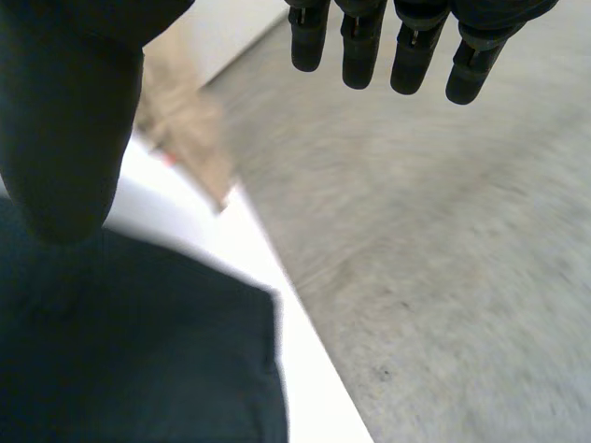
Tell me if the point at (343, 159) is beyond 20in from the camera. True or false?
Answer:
true
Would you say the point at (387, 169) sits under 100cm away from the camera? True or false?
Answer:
true
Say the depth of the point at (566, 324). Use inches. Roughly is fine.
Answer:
~21in
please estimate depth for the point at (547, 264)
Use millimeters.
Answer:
~565mm
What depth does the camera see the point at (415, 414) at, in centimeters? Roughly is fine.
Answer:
~60cm
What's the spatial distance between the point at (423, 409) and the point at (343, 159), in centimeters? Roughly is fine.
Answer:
~47cm
